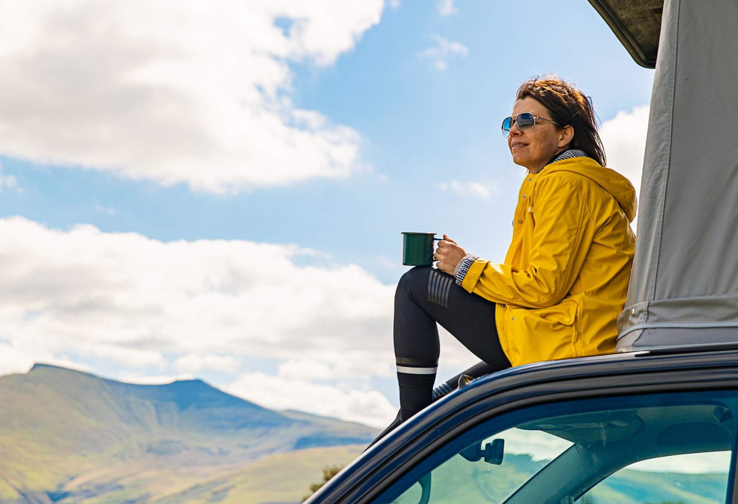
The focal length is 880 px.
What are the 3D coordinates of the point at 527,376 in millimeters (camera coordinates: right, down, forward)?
(350, 275, 1972)

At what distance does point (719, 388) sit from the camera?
189 centimetres

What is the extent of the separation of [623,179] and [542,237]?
0.50 meters

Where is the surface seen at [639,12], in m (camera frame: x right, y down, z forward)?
(1.14, -1.01, 3.75)

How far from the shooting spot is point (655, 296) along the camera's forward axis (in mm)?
2414

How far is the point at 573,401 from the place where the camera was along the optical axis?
1.95m

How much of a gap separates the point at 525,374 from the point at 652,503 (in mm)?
378

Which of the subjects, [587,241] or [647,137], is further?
[587,241]

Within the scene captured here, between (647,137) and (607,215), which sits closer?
(647,137)

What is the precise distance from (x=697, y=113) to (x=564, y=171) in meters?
0.88

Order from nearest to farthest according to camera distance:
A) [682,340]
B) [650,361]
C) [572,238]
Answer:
[650,361] → [682,340] → [572,238]

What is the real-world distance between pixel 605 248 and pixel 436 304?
25.3 inches

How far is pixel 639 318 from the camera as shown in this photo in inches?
96.6

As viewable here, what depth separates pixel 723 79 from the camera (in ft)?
8.00

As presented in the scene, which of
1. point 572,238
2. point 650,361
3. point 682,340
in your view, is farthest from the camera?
point 572,238

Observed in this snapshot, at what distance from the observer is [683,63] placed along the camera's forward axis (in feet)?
8.16

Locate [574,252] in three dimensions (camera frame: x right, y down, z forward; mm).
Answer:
(728, 2, 3168)

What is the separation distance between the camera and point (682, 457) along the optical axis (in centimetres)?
191

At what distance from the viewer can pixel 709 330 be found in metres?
2.30

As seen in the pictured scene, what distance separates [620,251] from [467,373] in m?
0.77

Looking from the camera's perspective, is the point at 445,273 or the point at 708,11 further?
the point at 445,273

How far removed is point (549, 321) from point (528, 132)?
2.92 feet

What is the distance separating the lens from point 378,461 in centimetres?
195
